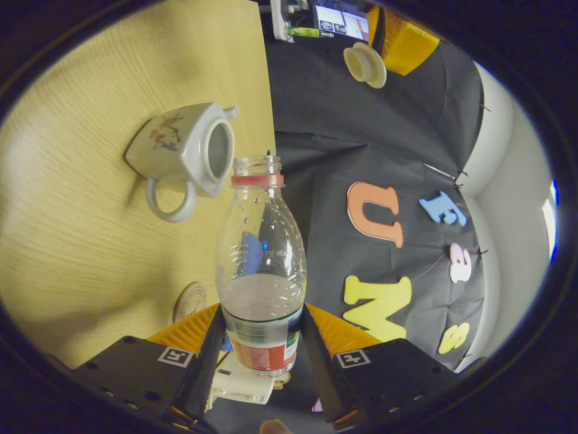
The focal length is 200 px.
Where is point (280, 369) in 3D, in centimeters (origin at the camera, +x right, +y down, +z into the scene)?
(-0.1, 14.0, 11.6)

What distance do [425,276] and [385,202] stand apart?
0.370m

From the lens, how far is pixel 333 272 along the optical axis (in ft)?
2.080

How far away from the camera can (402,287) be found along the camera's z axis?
60.0cm

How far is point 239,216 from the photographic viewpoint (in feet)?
0.338

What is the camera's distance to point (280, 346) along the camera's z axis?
109 millimetres

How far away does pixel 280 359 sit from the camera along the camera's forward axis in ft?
0.366

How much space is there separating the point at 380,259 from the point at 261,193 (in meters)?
0.677

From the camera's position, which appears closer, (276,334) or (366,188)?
(276,334)

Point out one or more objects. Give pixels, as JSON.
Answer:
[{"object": "water bottle", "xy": [260, 264]}, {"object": "teapot lid", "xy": [364, 63]}]

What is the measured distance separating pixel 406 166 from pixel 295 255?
879mm

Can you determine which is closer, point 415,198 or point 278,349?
point 278,349

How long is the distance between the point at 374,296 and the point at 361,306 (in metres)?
0.061

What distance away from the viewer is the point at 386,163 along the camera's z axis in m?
0.748

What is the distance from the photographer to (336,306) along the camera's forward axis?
23.21 inches

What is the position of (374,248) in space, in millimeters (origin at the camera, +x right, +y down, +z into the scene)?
(315, 121, 666)

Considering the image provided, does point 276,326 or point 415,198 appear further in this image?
point 415,198

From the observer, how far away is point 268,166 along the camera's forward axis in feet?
0.347
